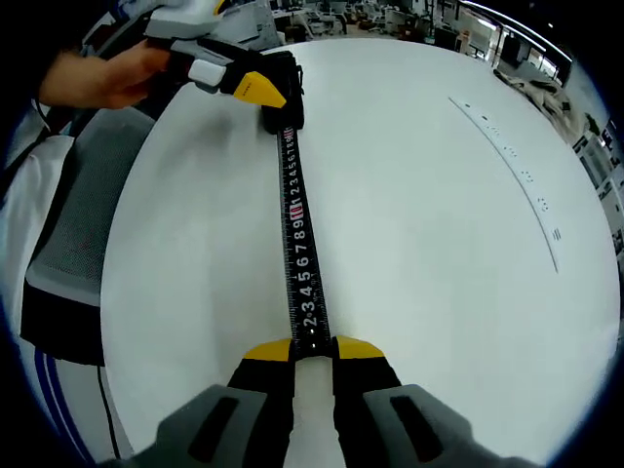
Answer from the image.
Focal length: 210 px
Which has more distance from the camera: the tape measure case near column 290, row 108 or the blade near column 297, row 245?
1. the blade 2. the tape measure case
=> 2. the tape measure case
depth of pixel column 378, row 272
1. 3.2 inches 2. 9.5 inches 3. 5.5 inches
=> 3. 5.5 inches
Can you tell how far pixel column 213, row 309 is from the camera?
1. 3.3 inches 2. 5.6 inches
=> 2. 5.6 inches
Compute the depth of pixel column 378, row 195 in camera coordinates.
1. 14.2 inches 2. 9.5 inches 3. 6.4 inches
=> 3. 6.4 inches
